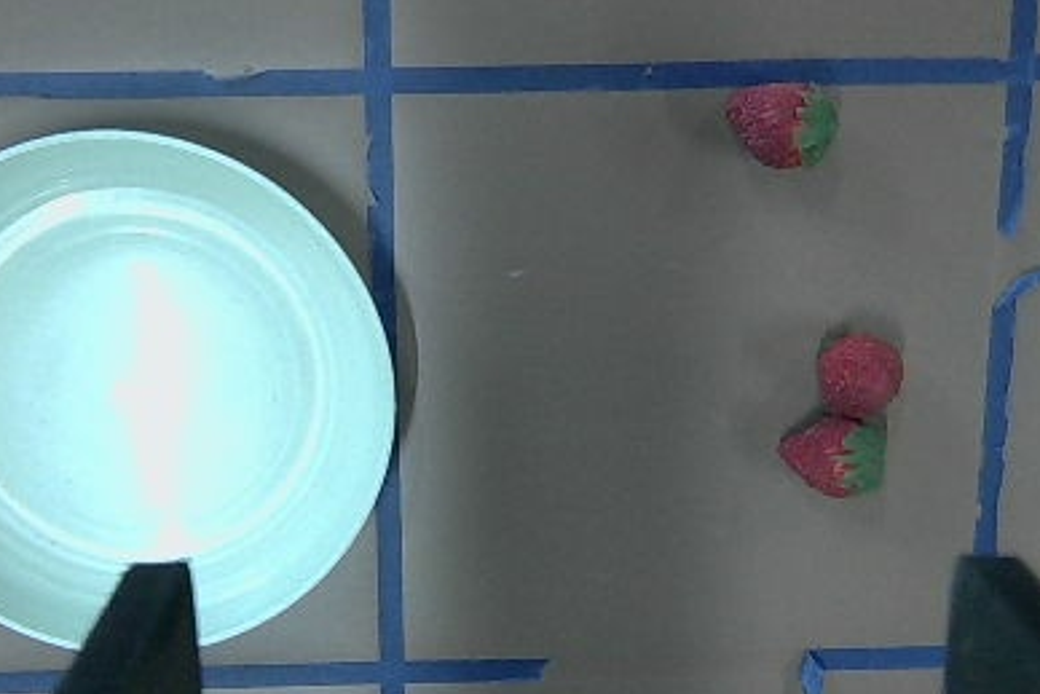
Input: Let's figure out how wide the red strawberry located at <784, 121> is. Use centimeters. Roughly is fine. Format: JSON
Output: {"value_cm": 4}
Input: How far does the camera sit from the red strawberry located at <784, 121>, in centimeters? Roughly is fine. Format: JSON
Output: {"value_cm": 43}
